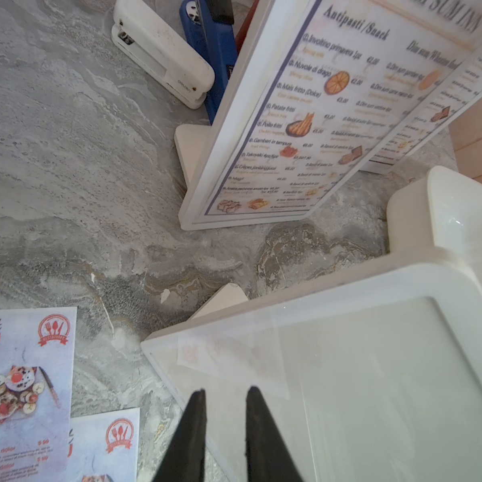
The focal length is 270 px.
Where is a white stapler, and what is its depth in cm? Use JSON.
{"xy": [164, 54], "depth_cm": 25.4}
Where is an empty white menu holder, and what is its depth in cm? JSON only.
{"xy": [369, 375], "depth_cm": 10.1}
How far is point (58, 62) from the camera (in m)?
0.243
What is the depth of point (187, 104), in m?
0.287
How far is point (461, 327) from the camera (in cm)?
7.6
